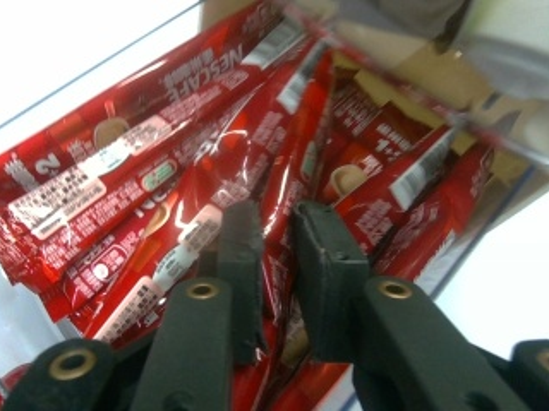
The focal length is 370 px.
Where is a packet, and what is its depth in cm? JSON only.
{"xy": [213, 52], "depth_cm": 13.9}
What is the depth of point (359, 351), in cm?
7.1
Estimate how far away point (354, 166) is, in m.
0.134
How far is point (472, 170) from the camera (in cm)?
12.3
